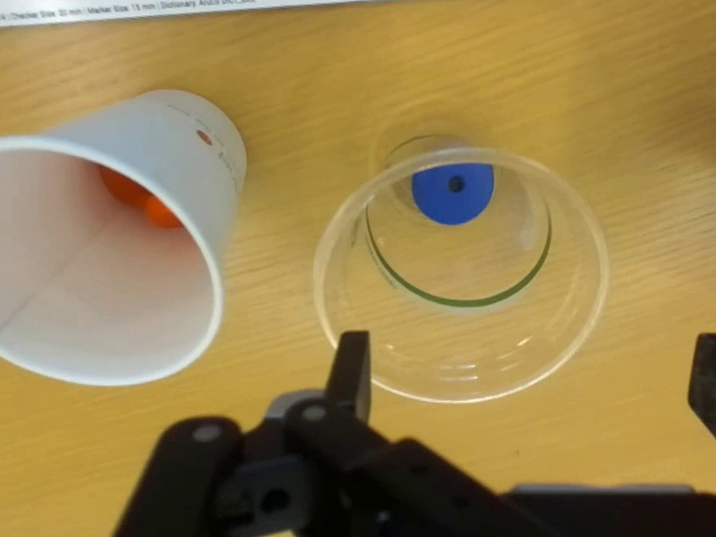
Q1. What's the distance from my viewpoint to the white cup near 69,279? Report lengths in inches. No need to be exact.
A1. Roughly 10 in.

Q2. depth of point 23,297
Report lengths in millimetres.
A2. 225 mm from the camera.

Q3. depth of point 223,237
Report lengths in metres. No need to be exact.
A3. Point 223,237 sits about 0.21 m away.

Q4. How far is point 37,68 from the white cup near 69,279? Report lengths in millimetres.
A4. Close to 97 mm.

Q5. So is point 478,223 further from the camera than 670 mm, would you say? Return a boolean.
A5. False

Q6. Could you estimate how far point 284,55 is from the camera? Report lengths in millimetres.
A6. Roughly 261 mm from the viewpoint.

